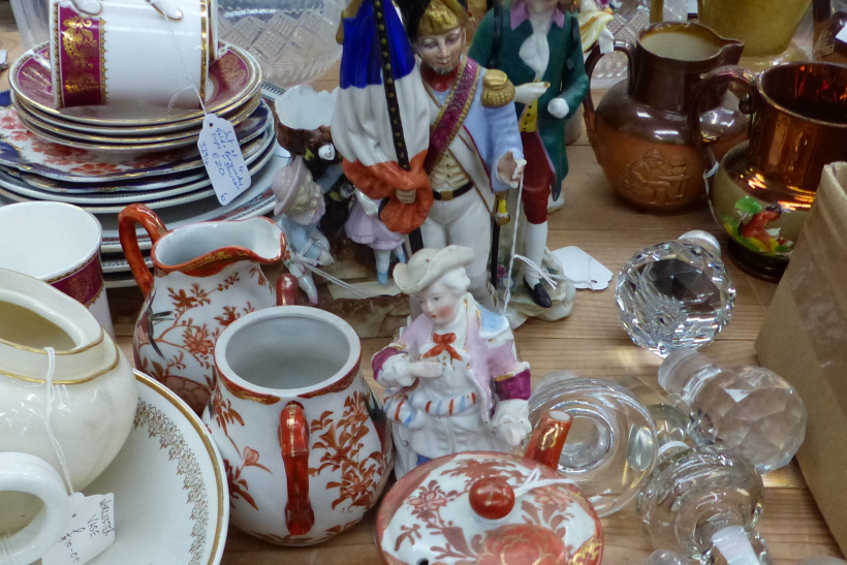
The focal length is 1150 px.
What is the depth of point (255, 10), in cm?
83.9
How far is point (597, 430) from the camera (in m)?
0.53
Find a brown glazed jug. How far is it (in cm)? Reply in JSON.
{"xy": [798, 147], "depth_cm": 61.2}
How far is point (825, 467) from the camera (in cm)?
51.8
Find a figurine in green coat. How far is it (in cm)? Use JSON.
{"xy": [540, 80], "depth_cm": 59.0}
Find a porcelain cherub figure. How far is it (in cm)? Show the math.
Location: (451, 367)
Endpoints: (436, 249), (460, 450)
Size in the image = √((460 - 436)² + (450 - 249)²) = 202 px
True size ≈ 8.4 cm
Depth = focal length × true size / size in the image = 1150 × 8.4 / 202 = 47.8 cm
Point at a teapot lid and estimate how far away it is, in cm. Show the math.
Location: (489, 539)
Endpoints: (375, 523), (601, 555)
Size in the image = √((601 - 375)² + (555 - 523)²) = 228 px
True size ≈ 7.0 cm
Depth = focal length × true size / size in the image = 1150 × 7.0 / 228 = 35.3 cm
